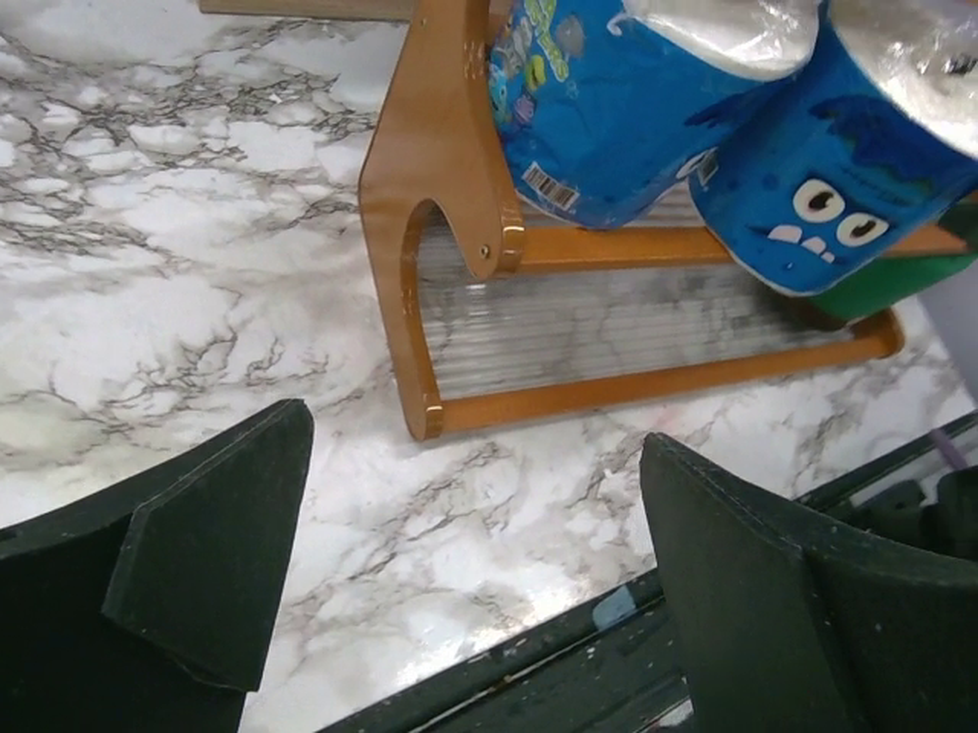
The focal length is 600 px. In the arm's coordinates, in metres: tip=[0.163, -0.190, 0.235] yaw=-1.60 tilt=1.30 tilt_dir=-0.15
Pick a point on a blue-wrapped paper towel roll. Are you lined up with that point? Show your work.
Blue-wrapped paper towel roll: at (613, 92)
Where the gripper would land if lowered vertically: (326, 546)
Error right in the image ≈ 0.051 m
Error up in the image ≈ 0.136 m
Image right, in the arm's axes = (cos(yaw), sin(yaw)) = (cos(-1.60), sin(-1.60)) = (-0.029, -1.000)
Image up, in the arm's axes = (-sin(yaw), cos(yaw)) = (1.000, -0.029)
Move = error right * image right + error up * image up = 0.051 * (-0.029, -1.000) + 0.136 * (1.000, -0.029) = (0.135, -0.055) m
Target = tip + move = (0.163, -0.190) + (0.135, -0.055) = (0.298, -0.245) m
Distance to move = sqrt(0.135^2 + (-0.055)^2) = 0.146 m
Lined up (within 0.02 m)? 0.146 >= 0.02, so no
